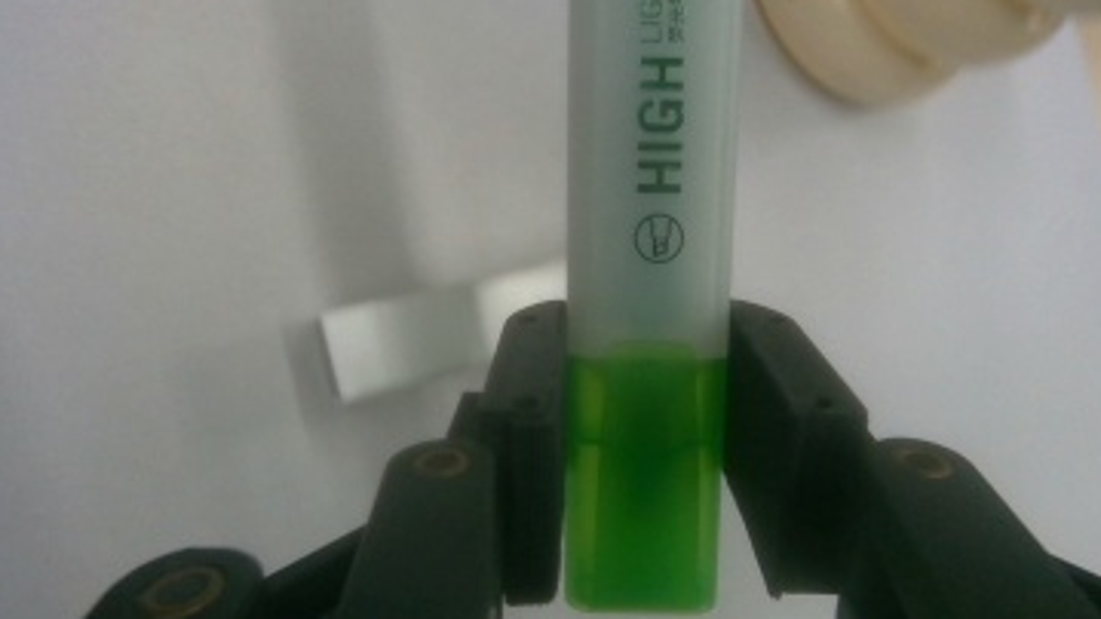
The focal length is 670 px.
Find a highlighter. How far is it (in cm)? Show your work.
Pixel: (648, 265)
Edges: (567, 274), (727, 278)
Size in the image = √((727 − 567)² + (278 − 274)²) = 160 px
Actual size ≈ 2.0 cm
Depth = focal length × actual size / size in the image = 670 × 2.0 / 160 = 8.4 cm
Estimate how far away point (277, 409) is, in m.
0.15
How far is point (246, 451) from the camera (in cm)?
14.4
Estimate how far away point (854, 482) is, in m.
0.07
